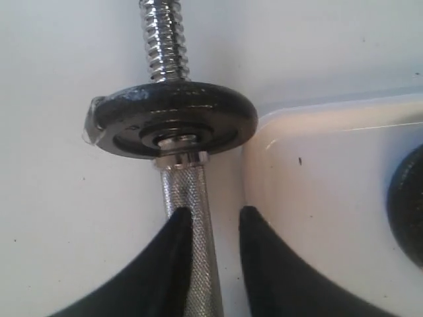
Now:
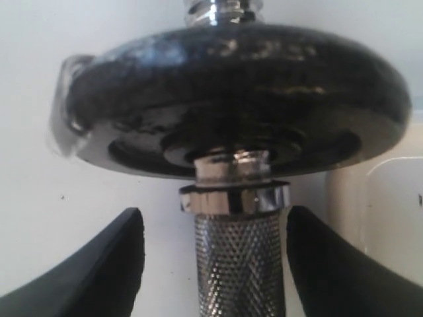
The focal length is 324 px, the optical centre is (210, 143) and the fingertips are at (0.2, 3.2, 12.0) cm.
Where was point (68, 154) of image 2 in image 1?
[94, 142]
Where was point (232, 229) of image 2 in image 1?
[177, 174]
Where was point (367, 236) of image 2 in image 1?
[270, 184]
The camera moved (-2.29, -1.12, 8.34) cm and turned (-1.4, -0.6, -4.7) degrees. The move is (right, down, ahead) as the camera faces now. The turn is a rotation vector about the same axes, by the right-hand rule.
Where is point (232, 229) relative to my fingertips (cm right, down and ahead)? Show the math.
Same point in image 1: (177, 174)
Lens distortion: small
Without the rotation = (177, 174) rotated by (1.4, 0.6, 4.7) degrees = (178, 163)
Parallax in y = 163 - 229 = -66 px
Pixels from centre = 163 - 143 = 20 px
Depth = (focal length * move down - pixels from centre * move ahead) / parallax = (324 * (-1.12) - 20 * 8.34) / (-66) = (-362.88 - 166.8) / (-66) = -529.68 / (-66) = 8.0 cm
Right of the camera = (x - centre x) * depth / focal length = (232 - 210) * 8.0 / 324 = 0.5 cm
Down from the camera = (y - centre y) * depth / focal length = (229 - 143) * 8.0 / 324 = 2.1 cm
Offset = (right, down, depth) - fingertips = (0.5, 2.1, 8.0) - (0.2, 3.2, 12.0) = (0.3, -1.1, -4.0) cm
Would closing now pinch that exact spot? no
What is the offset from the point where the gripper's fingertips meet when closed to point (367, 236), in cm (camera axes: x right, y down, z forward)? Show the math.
Same point in image 1: (270, 184)
Lens distortion: small
Without the rotation = (270, 184) rotated by (1.4, 0.6, 4.7) degrees = (270, 181)
Parallax in x = 270 - 367 = -97 px
Pixels from centre = 270 - 210 = 60 px
Depth = (focal length * move right - pixels from centre * move ahead) / parallax = (324 * (-2.29) - 60 * 8.34) / (-97) = (-741.96 - 500.4) / (-97) = -1242.36 / (-97) = 12.8 cm
Right of the camera = (x - centre x) * depth / focal length = (367 - 210) * 12.8 / 324 = 6.2 cm
Down from the camera = (y - centre y) * depth / focal length = (236 - 143) * 12.8 / 324 = 3.7 cm
Offset = (right, down, depth) - fingertips = (6.2, 3.7, 12.8) - (0.2, 3.2, 12.0) = (6.0, 0.5, 0.8) cm
Would closing now pinch that exact spot? no
